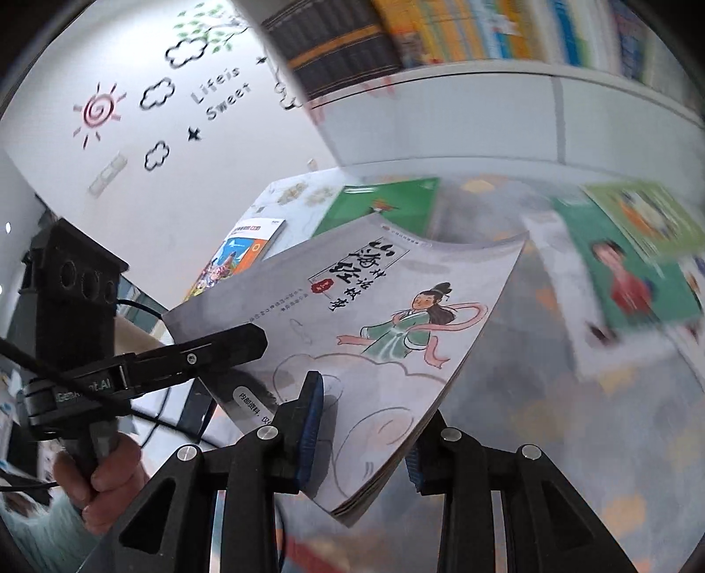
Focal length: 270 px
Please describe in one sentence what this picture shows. Black gripper jaws hold an illustrated paperback above a patterned table with other books on it, while a hand grasps a second gripper device at the left.
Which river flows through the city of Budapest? The Danube
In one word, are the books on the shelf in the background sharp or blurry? Blurry
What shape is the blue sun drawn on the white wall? The sun is red, with a spiral centre.
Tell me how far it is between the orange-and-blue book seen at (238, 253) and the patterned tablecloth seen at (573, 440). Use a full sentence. The 3D distance between the orange-and-blue book seen at (238, 253) and the patterned tablecloth seen at (573, 440) comes to 620 mm.
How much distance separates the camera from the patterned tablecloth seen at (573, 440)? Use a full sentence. The patterned tablecloth seen at (573, 440) has a depth from the camera of 155 mm.
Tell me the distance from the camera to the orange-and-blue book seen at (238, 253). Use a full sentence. Measured from the camera, the orange-and-blue book seen at (238, 253) is 534 mm away.
